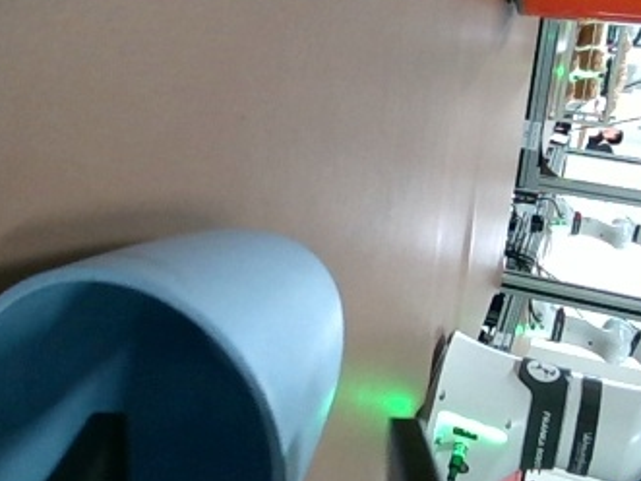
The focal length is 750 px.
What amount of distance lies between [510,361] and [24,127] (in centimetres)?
81.4

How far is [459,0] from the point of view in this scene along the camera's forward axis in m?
0.64

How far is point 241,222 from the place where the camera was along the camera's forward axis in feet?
0.96

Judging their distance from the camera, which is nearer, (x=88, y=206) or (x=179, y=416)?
(x=88, y=206)

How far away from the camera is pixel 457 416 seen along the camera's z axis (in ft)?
2.89

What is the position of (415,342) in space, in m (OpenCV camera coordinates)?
(0.092, 0.098, 0.744)

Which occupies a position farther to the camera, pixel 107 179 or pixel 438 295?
pixel 438 295

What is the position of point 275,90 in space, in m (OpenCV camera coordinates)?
(-0.018, -0.061, 0.301)

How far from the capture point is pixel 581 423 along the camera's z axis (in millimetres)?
851

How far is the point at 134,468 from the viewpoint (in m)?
0.20

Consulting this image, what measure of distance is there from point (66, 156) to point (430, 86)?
0.45 m

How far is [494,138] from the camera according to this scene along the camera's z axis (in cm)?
107.5

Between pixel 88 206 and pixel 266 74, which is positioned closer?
pixel 88 206

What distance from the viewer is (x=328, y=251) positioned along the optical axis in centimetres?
41.0

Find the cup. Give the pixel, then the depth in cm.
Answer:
[241,324], 15.5 cm

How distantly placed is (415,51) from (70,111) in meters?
0.37

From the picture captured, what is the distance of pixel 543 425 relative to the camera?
859mm

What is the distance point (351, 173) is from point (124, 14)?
239mm
